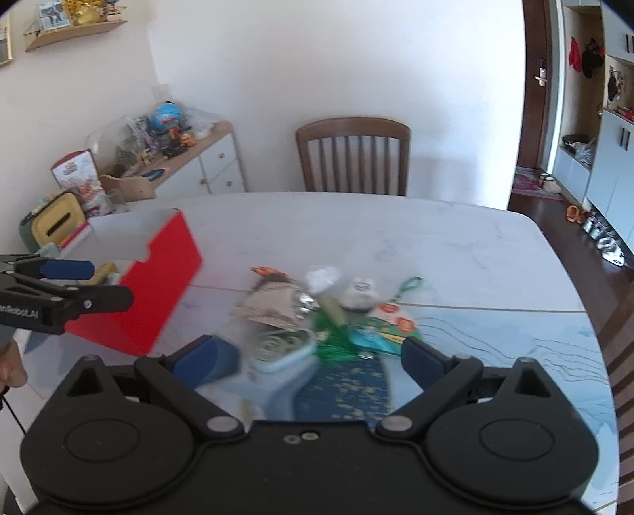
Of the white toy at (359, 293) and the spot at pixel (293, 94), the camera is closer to the white toy at (359, 293).
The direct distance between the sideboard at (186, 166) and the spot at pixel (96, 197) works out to 34.6 cm.
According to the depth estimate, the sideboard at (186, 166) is 93.1 cm from the camera.
